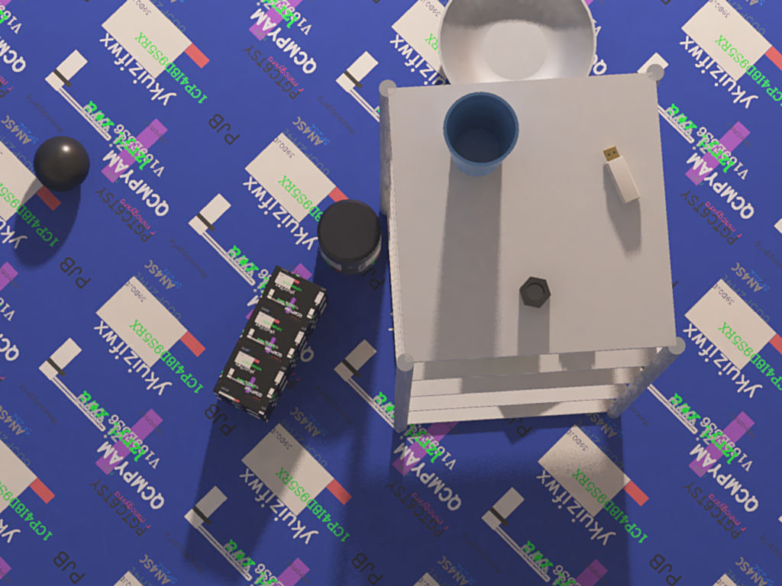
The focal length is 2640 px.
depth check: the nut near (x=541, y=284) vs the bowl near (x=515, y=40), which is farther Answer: The bowl.
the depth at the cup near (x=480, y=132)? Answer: About 248 centimeters.
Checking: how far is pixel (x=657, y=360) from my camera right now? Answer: About 255 centimeters.
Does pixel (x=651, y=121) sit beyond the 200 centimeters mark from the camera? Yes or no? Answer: Yes.
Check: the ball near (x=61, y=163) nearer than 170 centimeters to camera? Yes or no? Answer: No.
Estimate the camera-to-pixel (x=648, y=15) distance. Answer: About 319 centimeters.
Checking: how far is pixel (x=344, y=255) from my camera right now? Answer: About 303 centimeters.
